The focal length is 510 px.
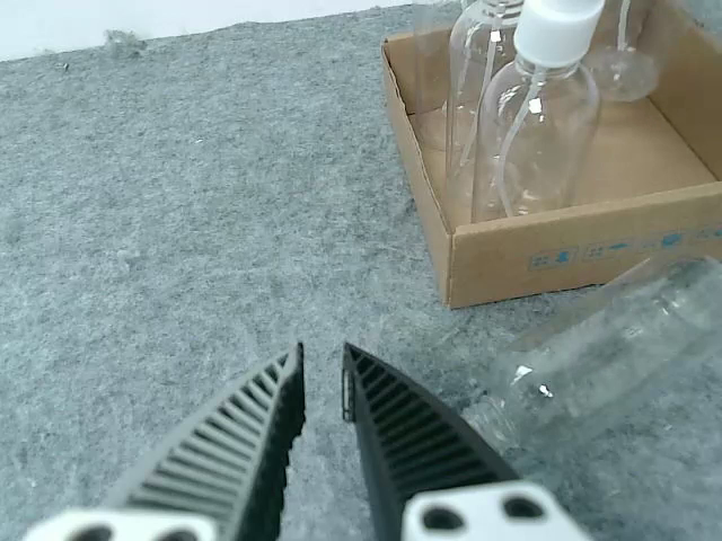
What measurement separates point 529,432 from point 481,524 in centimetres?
12.2

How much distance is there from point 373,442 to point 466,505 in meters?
0.03

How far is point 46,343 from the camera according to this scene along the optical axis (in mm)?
260

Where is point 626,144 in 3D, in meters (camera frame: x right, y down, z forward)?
(0.154, -0.077, 0.296)

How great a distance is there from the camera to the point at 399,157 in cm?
30.5

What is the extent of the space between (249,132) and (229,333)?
0.492 feet

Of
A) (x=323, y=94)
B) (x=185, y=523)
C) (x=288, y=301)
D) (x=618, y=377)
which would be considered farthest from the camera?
(x=323, y=94)

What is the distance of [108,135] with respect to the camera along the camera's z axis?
1.148 feet

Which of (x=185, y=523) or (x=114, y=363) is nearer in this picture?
(x=185, y=523)

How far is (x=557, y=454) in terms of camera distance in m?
0.18

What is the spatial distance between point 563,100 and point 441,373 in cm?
12.0

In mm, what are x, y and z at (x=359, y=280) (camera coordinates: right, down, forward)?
(-1, 2, 257)

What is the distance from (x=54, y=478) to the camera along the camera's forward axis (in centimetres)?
22.0

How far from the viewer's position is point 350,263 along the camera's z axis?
264 millimetres

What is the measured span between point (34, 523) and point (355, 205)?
209 millimetres

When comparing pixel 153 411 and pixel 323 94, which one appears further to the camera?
pixel 323 94

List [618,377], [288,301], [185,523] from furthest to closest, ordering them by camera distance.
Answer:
[288,301], [618,377], [185,523]

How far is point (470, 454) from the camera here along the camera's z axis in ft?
0.30

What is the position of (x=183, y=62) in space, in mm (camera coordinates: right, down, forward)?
(-136, -164, 390)

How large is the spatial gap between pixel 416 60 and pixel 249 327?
18.1 centimetres

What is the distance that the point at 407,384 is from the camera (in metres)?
0.12

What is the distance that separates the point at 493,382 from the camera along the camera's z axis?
0.641 ft

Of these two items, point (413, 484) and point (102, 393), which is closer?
point (413, 484)
